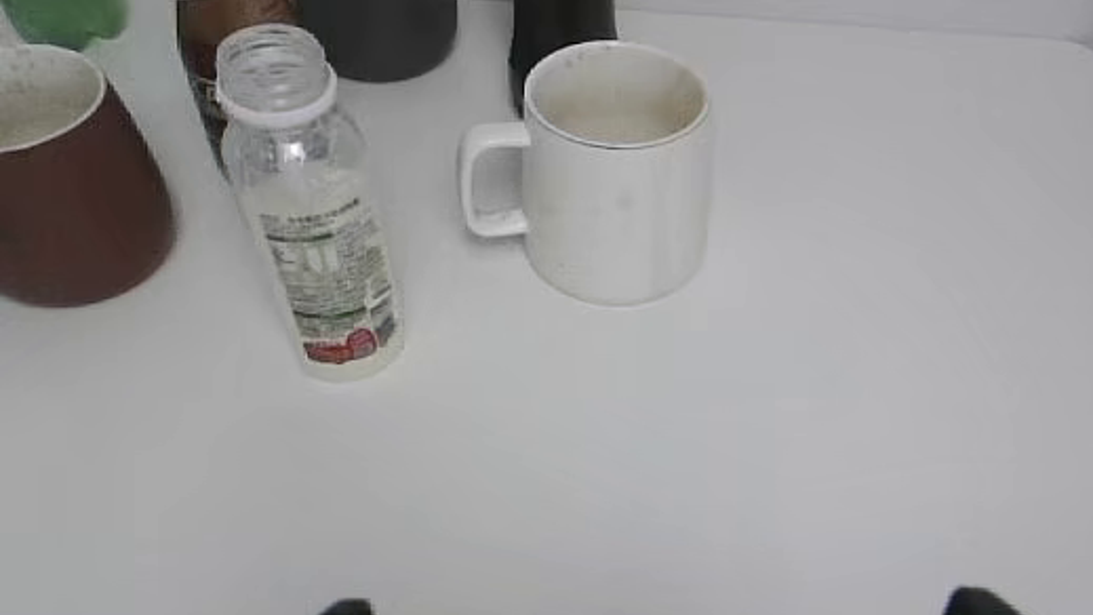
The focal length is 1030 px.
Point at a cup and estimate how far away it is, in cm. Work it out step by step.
Position in the image: (639, 236)
Opposite edges: (586, 43), (586, 300)
Apparent span = 300 − 43 = 257 px
Physical span ≈ 11.2 cm
Distance = focal length × physical span / apparent span = 1030 × 11.2 / 257 = 44.9 cm
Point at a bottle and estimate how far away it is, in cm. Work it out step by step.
Position in the image: (291, 142)
Opposite edges: (249, 224), (366, 178)
Apparent span = √((366 − 249)² + (224 − 178)²) = 126 px
Physical span ≈ 4.6 cm
Distance = focal length × physical span / apparent span = 1030 × 4.6 / 126 = 37.6 cm
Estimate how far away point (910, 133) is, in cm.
57.3
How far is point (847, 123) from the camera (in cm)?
57.7
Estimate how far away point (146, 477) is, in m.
0.410
